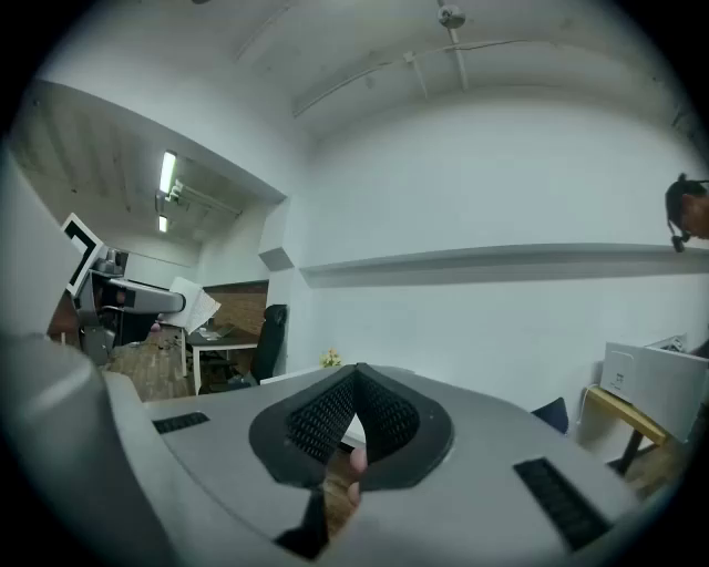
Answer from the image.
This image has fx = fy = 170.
### Note to self: check how much farther point (x=328, y=188) is from the camera than point (x=347, y=343). Use a full sentence.
Relative to the camera, point (x=328, y=188) is deeper than point (x=347, y=343) by 17.7 cm.

### Note to self: check how much farther point (x=242, y=286) is from the camera than point (x=338, y=245). Use a full sentence.
Relative to the camera, point (x=242, y=286) is deeper than point (x=338, y=245) by 104.0 cm.

### Note to self: check how much farther point (x=289, y=171) is from the camera than point (x=454, y=305). Use a full sentence.
Relative to the camera, point (x=289, y=171) is deeper than point (x=454, y=305) by 49.7 cm.

### what depth is point (x=490, y=358) at
Use a full sentence.
The distance from the camera to point (x=490, y=358) is 71.1 cm.

